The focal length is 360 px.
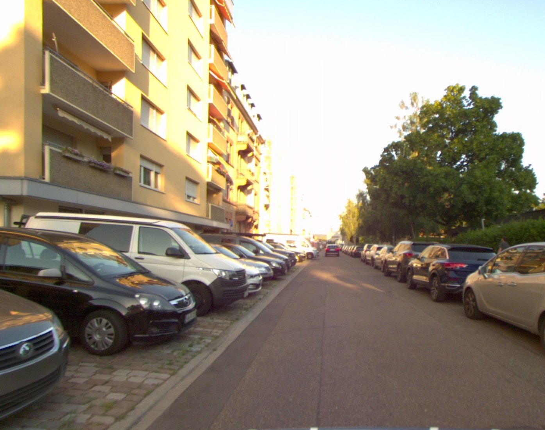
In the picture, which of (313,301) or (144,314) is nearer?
(144,314)

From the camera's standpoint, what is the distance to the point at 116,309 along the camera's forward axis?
15.9ft

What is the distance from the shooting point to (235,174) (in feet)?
110

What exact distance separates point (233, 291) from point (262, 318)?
1150 millimetres

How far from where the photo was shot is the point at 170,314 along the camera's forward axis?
17.2 ft

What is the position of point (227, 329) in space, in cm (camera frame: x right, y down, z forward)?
(-87, 230, 706)

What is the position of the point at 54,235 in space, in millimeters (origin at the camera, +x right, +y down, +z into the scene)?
(-4473, 468, 7995)

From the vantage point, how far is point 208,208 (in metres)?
25.8

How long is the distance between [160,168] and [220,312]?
12574 millimetres

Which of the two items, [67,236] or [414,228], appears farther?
[414,228]

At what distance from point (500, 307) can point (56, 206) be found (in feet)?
41.5

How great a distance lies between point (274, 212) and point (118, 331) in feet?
136

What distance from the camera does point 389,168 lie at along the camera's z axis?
25678mm

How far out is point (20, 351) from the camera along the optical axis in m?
3.23

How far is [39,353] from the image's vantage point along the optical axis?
3.32m

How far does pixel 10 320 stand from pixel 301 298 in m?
8.02

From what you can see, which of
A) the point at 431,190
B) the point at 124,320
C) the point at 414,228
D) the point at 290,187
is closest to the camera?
the point at 124,320

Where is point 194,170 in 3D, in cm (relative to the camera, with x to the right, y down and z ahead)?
(-474, -267, 2351)

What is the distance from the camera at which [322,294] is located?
11.2 meters

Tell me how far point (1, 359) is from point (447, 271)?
27.1 feet

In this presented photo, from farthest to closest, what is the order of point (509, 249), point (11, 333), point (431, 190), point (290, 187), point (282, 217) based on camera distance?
point (290, 187)
point (282, 217)
point (431, 190)
point (509, 249)
point (11, 333)

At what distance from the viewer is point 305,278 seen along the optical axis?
16.6m

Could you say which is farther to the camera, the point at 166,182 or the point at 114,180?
the point at 166,182
